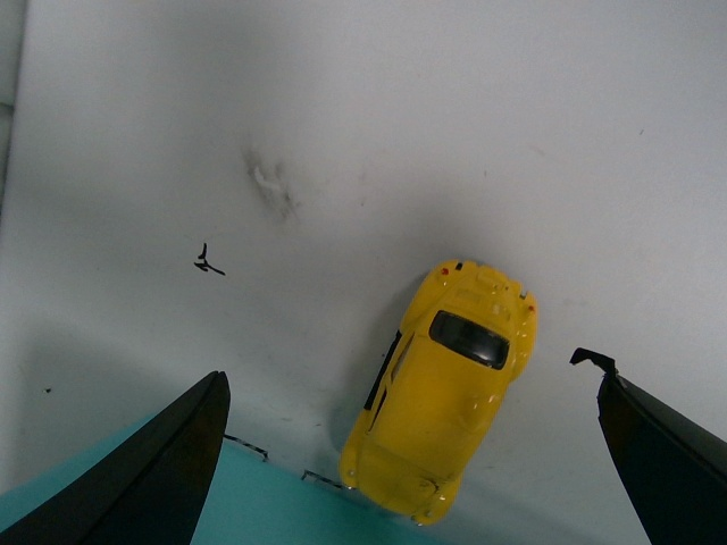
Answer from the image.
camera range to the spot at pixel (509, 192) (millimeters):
168
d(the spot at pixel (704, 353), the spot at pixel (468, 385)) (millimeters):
94
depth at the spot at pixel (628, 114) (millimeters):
155
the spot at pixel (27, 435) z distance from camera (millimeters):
240
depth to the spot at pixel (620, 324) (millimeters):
169
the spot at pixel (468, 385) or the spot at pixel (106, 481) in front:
spot at pixel (106, 481)
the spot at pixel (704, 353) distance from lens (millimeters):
164
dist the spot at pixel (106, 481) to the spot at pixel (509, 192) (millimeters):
151
